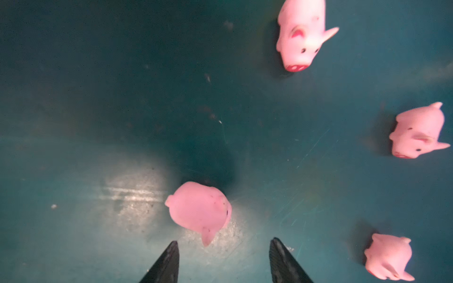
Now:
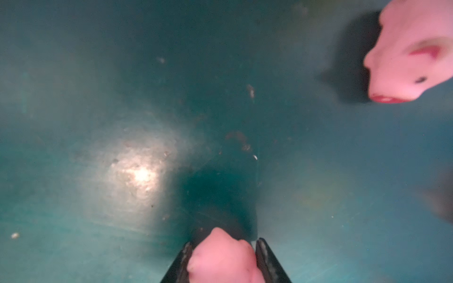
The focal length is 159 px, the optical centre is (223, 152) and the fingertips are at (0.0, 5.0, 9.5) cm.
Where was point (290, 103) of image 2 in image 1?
[236, 81]
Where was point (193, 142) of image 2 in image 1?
[175, 117]
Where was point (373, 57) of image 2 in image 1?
[279, 44]
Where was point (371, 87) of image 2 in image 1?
[284, 62]
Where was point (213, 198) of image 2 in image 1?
[196, 156]
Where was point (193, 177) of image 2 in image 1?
[179, 142]
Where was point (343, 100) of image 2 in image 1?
[272, 75]
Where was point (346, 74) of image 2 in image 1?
[271, 59]
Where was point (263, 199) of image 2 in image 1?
[233, 153]
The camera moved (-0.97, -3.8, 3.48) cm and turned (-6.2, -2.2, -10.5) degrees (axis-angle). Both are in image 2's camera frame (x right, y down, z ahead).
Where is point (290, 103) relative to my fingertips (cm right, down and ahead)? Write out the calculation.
Match in image 1: (236, 81)
Lens distortion: small, but non-square pixels can throw off triangulation
Depth by eye ≈ 8.2 cm
Right of the camera = (x - centre x) × depth / focal length = (290 - 223) × 8.2 / 159 = 3.5 cm
Down from the camera = (y - centre y) × depth / focal length = (103 - 152) × 8.2 / 159 = -2.5 cm
From the fingertips = (right, down, depth) - fingertips = (3.5, -2.5, 8.2) - (0.0, 5.0, 9.5) = (3.5, -7.5, -1.3) cm
Between the fingers? no
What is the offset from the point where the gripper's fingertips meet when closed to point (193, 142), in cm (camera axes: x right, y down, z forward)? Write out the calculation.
Match in image 1: (175, 117)
Lens distortion: small
With the camera's turn undone = (175, 117) rotated by (6.2, 2.2, 10.5) degrees = (189, 91)
Parallax in y = 91 - 142 = -51 px
Pixels from centre = 91 - 152 = -61 px
Depth = (focal length × move down - pixels from centre × move ahead) / parallax = (159 × (-3.8) - (-61) × 3.48) / (-51) = (-604.2 - (-212.28)) / (-51) = -391.92 / (-51) = 7.7 cm
Right of the camera = (x - centre x) × depth / focal length = (193 - 223) × 7.7 / 159 = -1.5 cm
Down from the camera = (y - centre y) × depth / focal length = (142 - 152) × 7.7 / 159 = -0.5 cm
From the fingertips = (right, down, depth) - fingertips = (-1.5, -0.5, 7.7) - (0.0, 5.0, 9.5) = (-1.5, -5.5, -1.8) cm
Between the fingers? no
